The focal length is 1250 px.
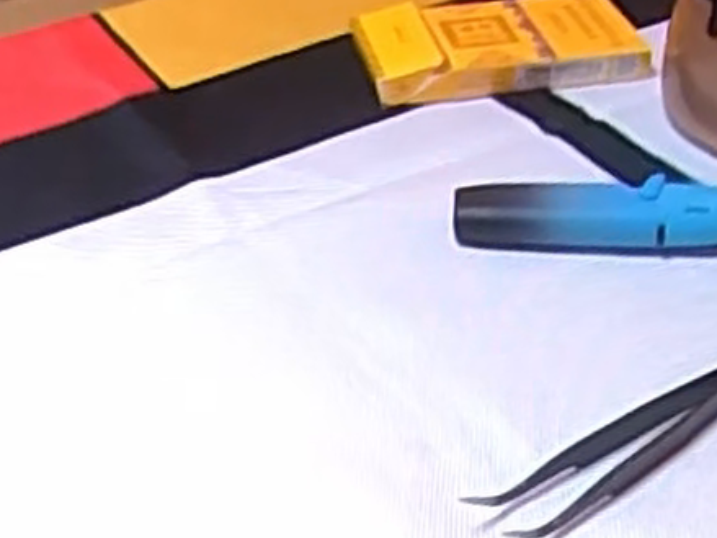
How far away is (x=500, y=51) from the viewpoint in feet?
1.55

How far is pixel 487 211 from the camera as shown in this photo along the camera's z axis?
15.53 inches

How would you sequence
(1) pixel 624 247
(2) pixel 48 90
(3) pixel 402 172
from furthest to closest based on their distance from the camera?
(2) pixel 48 90, (3) pixel 402 172, (1) pixel 624 247

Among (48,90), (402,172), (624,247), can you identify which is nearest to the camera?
(624,247)

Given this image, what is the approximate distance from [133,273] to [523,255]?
0.12 meters

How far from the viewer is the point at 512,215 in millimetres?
392

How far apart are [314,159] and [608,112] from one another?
0.356 feet

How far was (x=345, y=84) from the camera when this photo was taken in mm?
477

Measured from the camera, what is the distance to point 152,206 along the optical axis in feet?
1.36

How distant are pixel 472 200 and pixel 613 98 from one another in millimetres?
100

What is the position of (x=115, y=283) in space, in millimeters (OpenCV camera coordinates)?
(-77, 5, 391)

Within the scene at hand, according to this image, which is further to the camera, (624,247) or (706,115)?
(706,115)

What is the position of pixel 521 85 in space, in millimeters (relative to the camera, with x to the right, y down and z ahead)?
(60, -67, 472)

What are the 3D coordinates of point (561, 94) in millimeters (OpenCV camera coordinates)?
(73, -64, 468)

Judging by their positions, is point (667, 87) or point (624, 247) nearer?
point (624, 247)

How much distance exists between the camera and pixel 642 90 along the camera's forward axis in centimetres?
47.5

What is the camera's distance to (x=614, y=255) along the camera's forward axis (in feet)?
1.27

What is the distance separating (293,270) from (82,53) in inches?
6.55

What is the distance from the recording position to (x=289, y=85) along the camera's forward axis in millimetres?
488

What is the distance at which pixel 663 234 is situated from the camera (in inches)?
15.17

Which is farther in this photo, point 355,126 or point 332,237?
point 355,126

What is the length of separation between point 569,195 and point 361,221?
6.5cm

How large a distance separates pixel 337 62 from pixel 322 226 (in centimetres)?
11.5
